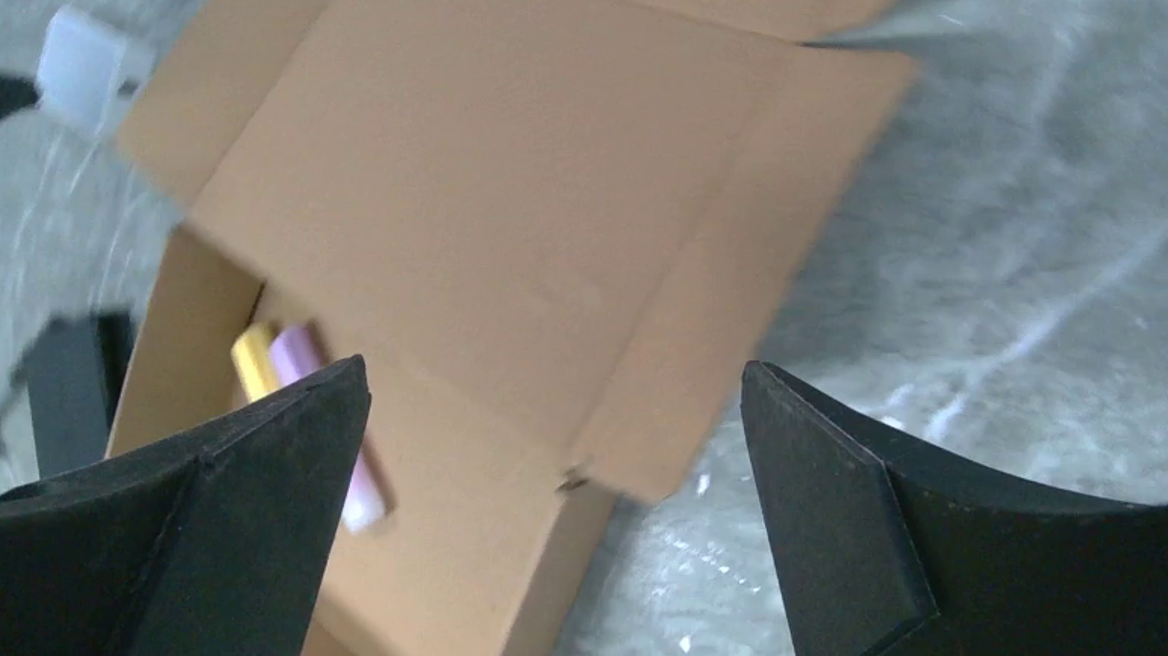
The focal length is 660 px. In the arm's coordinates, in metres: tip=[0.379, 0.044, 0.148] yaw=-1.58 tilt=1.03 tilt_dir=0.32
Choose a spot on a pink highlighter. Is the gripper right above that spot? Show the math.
Pink highlighter: at (295, 355)
Spot straight below the gripper: (671, 363)
Gap right in the picture ≈ -0.236 m
Gap up in the picture ≈ -0.001 m
Picture right, in the arm's axes = (cos(yaw), sin(yaw)) = (cos(-1.58), sin(-1.58)) = (-0.009, -1.000)
Picture up, in the arm's axes = (-sin(yaw), cos(yaw)) = (1.000, -0.009)
Move = gap right * picture right + gap up * picture up = -0.236 * (-0.009, -1.000) + (-0.001) * (1.000, -0.009) = (0.001, 0.236) m
Target = tip + move = (0.379, 0.044) + (0.001, 0.236) = (0.380, 0.280) m
Length of the move = sqrt(0.001^2 + 0.236^2) = 0.236 m
Lined up (within 0.02 m)? 0.236 >= 0.02, so no
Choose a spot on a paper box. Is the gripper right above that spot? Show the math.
Paper box: at (504, 136)
Spot straight below the gripper: (671, 363)
Gap right in the picture ≈ -0.087 m
Gap up in the picture ≈ 0.096 m
Picture right, in the arm's axes = (cos(yaw), sin(yaw)) = (cos(-1.58), sin(-1.58)) = (-0.009, -1.000)
Picture up, in the arm's axes = (-sin(yaw), cos(yaw)) = (1.000, -0.009)
Move = gap right * picture right + gap up * picture up = -0.087 * (-0.009, -1.000) + 0.096 * (1.000, -0.009) = (0.097, 0.086) m
Target = tip + move = (0.379, 0.044) + (0.097, 0.086) = (0.476, 0.130) m
Length of the move = sqrt(0.097^2 + 0.086^2) = 0.130 m
Lined up (within 0.02 m)? 0.130 >= 0.02, so no
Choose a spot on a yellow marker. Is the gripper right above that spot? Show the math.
Yellow marker: at (251, 350)
Spot straight below the gripper: (671, 363)
Gap right in the picture ≈ -0.264 m
Gap up in the picture ≈ 0.002 m
Picture right, in the arm's axes = (cos(yaw), sin(yaw)) = (cos(-1.58), sin(-1.58)) = (-0.009, -1.000)
Picture up, in the arm's axes = (-sin(yaw), cos(yaw)) = (1.000, -0.009)
Move = gap right * picture right + gap up * picture up = -0.264 * (-0.009, -1.000) + 0.002 * (1.000, -0.009) = (0.004, 0.264) m
Target = tip + move = (0.379, 0.044) + (0.004, 0.264) = (0.383, 0.308) m
Length of the move = sqrt(0.004^2 + 0.264^2) = 0.264 m
Lined up (within 0.02 m)? 0.264 >= 0.02, so no
